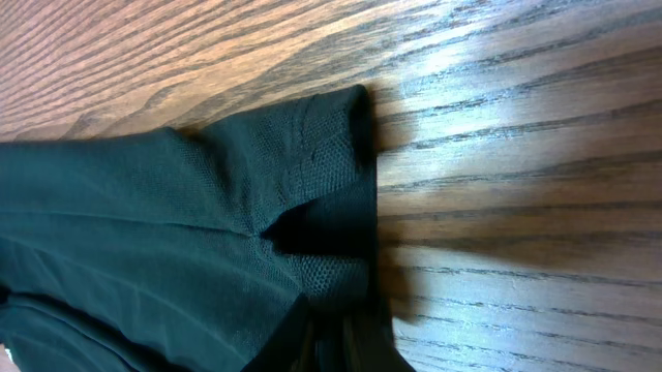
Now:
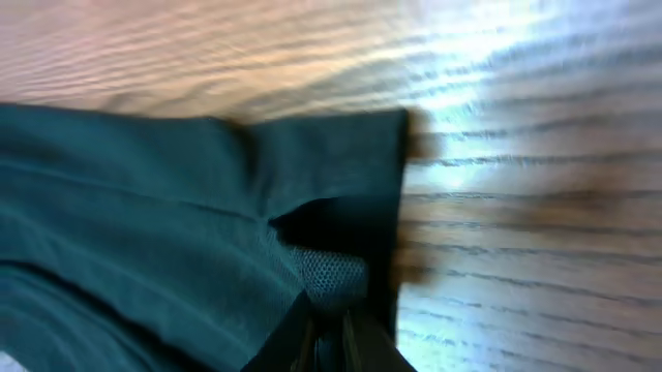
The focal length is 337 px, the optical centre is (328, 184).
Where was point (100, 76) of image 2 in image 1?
[63, 99]
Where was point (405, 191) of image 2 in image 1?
[381, 183]
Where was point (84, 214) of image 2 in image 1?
[75, 241]
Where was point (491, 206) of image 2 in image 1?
[478, 189]
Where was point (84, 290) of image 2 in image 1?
[90, 317]
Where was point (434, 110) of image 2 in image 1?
[398, 84]
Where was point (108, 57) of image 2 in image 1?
[66, 77]
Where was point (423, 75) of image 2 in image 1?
[379, 46]
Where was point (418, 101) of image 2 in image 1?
[378, 77]
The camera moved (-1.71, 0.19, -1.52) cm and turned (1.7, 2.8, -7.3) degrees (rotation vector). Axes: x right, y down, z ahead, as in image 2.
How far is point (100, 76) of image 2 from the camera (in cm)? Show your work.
Same point in image 1: (63, 99)
Lens distortion: small
Corrected for the turn = (63, 99) rotated by (-1.7, -2.8, 7.3) degrees = (51, 71)
Parallax in x = 51 - 100 = -49 px
Pixels from centre = 51 - 328 = -277 px
Depth = (focal length * move right - pixels from centre * move ahead) / parallax = (337 * (-1.71) - (-277) * (-1.52)) / (-49) = (-576.27 - 421.04) / (-49) = -997.31 / (-49) = 20.4 cm
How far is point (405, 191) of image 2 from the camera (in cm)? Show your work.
Same point in image 1: (381, 183)
Lens distortion: small
Corrected for the turn = (381, 183) rotated by (-1.7, -2.8, 7.3) degrees = (363, 199)
Parallax in x = 363 - 405 = -42 px
Pixels from centre = 363 - 328 = 35 px
Depth = (focal length * move right - pixels from centre * move ahead) / parallax = (337 * (-1.71) - 35 * (-1.52)) / (-42) = (-576.27 - (-53.2)) / (-42) = -523.07 / (-42) = 12.5 cm
